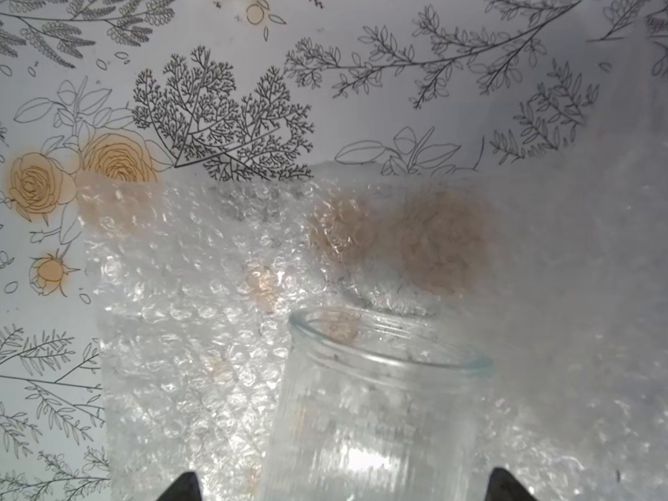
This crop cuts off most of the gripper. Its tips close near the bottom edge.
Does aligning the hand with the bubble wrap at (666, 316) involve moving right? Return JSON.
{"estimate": true}
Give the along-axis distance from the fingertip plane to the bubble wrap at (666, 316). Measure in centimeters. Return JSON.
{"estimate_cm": 6}
